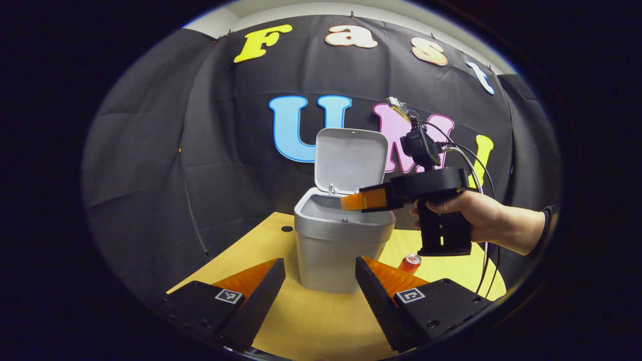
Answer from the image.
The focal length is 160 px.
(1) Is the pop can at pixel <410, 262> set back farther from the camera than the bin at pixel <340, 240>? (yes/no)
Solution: Yes
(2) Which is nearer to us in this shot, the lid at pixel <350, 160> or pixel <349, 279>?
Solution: pixel <349, 279>
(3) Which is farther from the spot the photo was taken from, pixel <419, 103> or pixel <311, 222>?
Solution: pixel <419, 103>
